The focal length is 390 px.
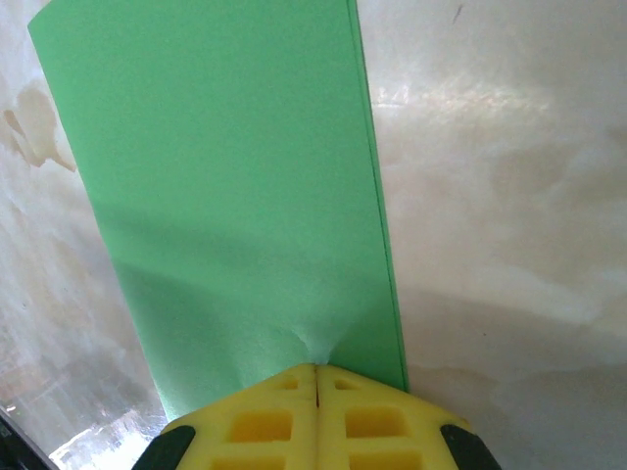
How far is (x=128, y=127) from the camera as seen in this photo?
10.1 cm

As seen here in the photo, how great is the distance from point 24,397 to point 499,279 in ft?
1.212

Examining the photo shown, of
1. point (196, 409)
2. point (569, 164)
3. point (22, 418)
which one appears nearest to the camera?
point (569, 164)

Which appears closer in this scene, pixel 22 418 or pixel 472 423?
pixel 472 423

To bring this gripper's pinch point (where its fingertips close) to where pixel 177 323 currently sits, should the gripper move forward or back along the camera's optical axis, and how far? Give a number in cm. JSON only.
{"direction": "forward", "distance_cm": 2.9}

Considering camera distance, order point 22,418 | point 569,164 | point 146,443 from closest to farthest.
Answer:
point 569,164 < point 146,443 < point 22,418

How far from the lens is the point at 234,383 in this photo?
11.5 cm

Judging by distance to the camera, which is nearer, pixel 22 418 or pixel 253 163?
pixel 253 163

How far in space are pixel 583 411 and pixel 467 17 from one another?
0.062 m

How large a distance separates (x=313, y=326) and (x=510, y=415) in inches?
1.64

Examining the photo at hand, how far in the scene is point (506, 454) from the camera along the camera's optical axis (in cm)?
7.1

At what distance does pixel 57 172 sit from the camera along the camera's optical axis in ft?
0.442

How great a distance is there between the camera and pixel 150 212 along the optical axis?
109mm

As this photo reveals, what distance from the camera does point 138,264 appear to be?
12.4 cm

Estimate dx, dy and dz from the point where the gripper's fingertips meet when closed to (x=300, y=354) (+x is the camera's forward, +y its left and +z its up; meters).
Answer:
(0.000, 0.004, 0.007)

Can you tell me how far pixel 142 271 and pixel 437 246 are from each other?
3.80 inches

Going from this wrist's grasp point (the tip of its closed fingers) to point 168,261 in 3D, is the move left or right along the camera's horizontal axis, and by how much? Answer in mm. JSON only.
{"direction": "left", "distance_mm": 44}

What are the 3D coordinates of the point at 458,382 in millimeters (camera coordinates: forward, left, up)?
(72, -27, -27)

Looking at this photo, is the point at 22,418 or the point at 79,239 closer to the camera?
the point at 79,239

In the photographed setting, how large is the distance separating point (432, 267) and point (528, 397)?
0.027 m

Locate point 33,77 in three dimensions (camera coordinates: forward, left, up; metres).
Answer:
(0.122, 0.089, 0.051)

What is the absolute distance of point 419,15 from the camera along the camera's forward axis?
5.4 centimetres

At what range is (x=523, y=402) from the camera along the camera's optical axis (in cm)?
6.6

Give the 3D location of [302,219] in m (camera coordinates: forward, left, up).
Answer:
(0.079, 0.002, 0.004)

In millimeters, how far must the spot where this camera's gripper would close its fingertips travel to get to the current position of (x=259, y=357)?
19

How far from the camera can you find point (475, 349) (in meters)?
0.067
